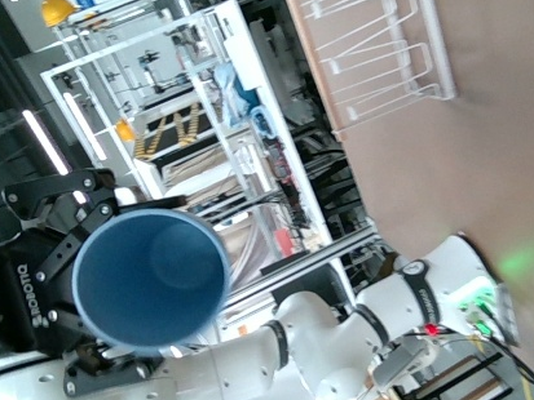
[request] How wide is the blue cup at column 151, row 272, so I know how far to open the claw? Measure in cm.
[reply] To fit around the blue cup at column 151, row 272, the fingers should spread 8.1 cm.
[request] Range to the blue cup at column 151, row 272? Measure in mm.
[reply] The blue cup at column 151, row 272 sits 297 mm from the camera.
